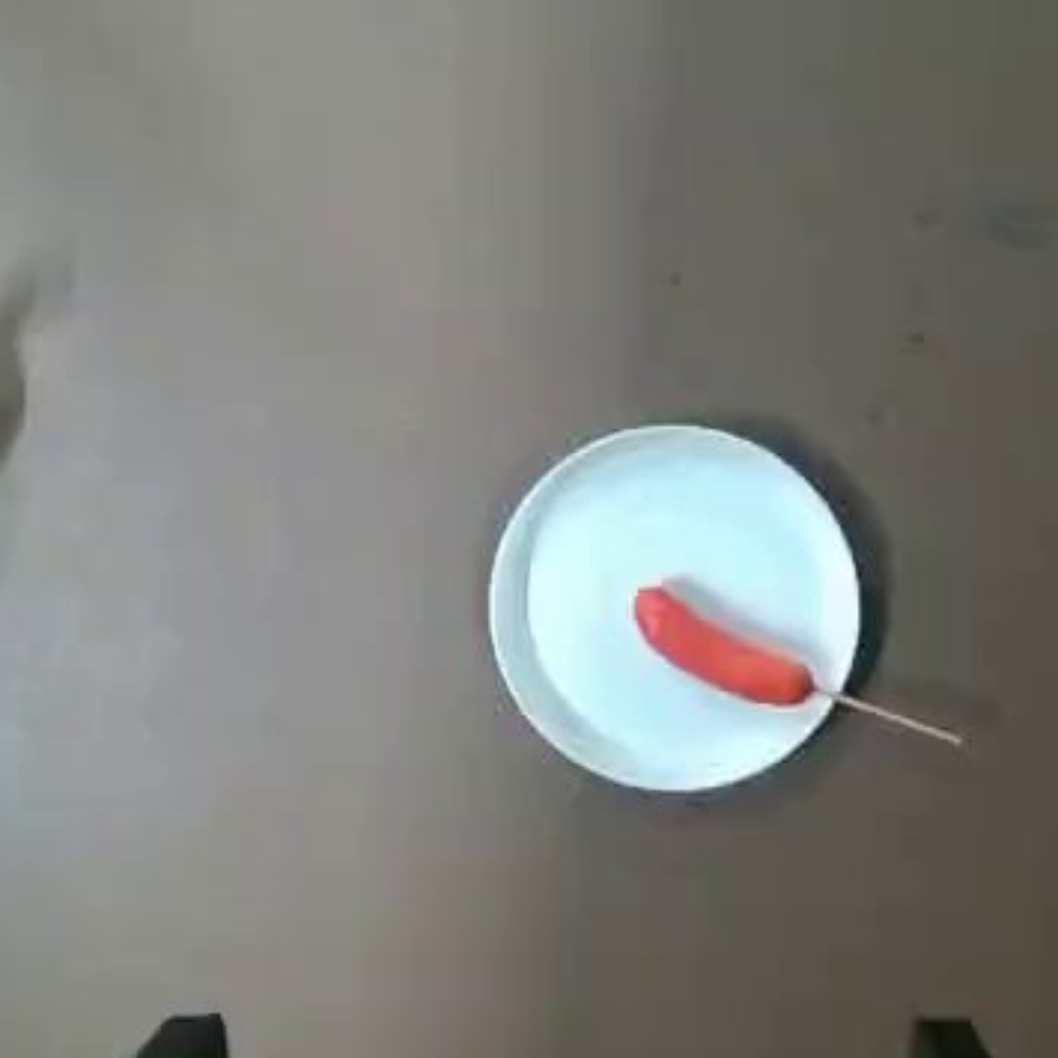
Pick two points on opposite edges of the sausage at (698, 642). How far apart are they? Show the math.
Actual size ≈ 9.6 cm
Opposite edges: (633, 606), (802, 700)
Apparent size = sqrt((802 - 633)^2 + (700 - 606)^2) = 193 px
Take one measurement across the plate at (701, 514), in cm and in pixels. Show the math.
Actual size ≈ 18.4 cm
Opposite edges: (490, 609), (856, 609)
Apparent size = 856 - 490 = 366 px
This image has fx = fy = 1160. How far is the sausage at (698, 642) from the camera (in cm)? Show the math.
Depth = focal length * actual size / apparent size = 1160 * 9.6 / 193 = 57.7 cm
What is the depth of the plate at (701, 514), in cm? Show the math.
Depth = focal length * actual size / apparent size = 1160 * 18.4 / 366 = 58.3 cm
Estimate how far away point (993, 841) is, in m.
0.597
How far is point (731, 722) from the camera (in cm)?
59.5
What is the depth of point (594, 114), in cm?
55.5
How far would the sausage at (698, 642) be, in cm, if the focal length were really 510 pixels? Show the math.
Depth = focal length * actual size / apparent size = 510 * 9.6 / 193 = 25.4 cm
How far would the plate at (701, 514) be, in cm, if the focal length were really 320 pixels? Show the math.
Depth = focal length * actual size / apparent size = 320 * 18.4 / 366 = 16.1 cm
